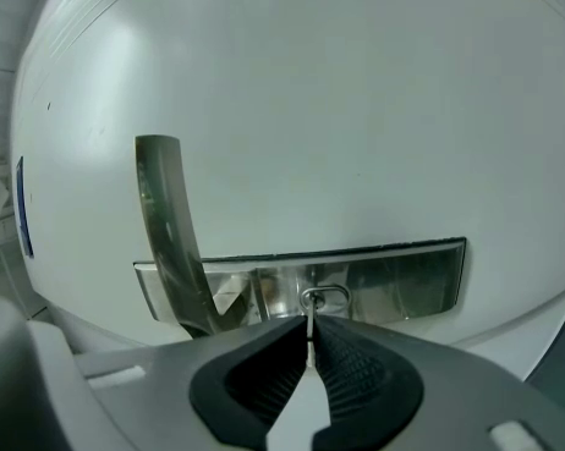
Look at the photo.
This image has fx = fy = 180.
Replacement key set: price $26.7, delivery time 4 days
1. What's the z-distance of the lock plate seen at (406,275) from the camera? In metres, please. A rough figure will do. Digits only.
0.13
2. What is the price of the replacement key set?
$26.7
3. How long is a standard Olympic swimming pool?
50 metres
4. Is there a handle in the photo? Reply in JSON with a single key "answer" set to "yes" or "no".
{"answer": "yes"}
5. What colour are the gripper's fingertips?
Black
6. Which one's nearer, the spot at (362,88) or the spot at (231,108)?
spot at (362,88)
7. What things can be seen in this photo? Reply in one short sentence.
A pale door with a shiny metal handle, a metal plate with a key in it, and a gripper are in view.
